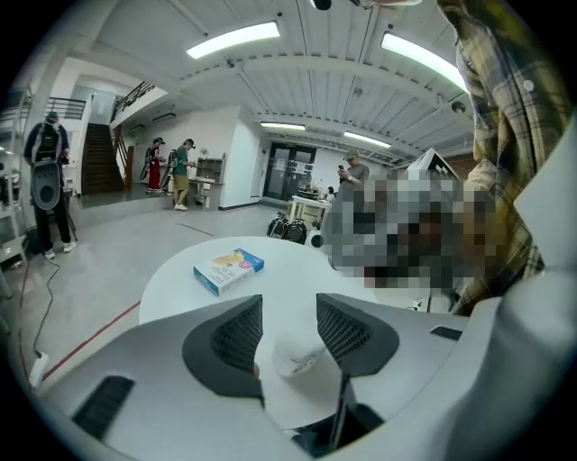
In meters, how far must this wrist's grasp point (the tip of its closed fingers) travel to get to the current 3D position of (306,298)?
0.166

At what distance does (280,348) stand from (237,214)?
328.2 cm

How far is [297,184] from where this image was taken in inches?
200.15

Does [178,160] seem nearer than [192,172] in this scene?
Yes

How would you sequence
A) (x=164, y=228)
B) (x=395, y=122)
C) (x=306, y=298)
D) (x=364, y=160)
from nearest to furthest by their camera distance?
1. (x=306, y=298)
2. (x=164, y=228)
3. (x=395, y=122)
4. (x=364, y=160)

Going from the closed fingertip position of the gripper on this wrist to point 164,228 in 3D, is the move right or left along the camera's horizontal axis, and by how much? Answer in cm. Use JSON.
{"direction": "left", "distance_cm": 194.2}

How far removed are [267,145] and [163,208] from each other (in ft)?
13.110

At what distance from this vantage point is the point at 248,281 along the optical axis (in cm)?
26.4

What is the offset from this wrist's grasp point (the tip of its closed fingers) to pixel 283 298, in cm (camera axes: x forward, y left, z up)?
(13.2, 2.0, -7.8)

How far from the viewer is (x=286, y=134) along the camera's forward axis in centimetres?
398.7

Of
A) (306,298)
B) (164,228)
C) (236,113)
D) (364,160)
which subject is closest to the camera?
(306,298)

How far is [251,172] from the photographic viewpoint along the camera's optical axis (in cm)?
413.9

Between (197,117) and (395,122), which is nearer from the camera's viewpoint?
(395,122)

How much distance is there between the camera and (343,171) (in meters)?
1.775

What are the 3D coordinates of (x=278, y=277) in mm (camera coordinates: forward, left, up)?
(299, 26, -110)

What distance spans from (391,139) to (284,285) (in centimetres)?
439.8

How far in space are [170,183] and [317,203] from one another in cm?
373.6

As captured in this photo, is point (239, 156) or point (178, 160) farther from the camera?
point (239, 156)

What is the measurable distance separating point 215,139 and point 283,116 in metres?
1.887

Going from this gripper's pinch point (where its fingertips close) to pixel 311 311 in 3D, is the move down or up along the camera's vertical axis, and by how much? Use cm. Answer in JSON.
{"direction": "down", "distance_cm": 9.4}

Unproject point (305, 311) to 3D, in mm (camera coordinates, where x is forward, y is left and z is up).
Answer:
(219, -28, -147)

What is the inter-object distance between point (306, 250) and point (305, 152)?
17.219ft

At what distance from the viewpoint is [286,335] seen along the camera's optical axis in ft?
0.558

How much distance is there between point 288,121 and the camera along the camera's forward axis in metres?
3.066

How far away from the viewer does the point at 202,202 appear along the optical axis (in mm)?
3141

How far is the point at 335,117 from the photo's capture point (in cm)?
266.2

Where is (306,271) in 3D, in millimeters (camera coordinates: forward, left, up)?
(344, -45, -110)
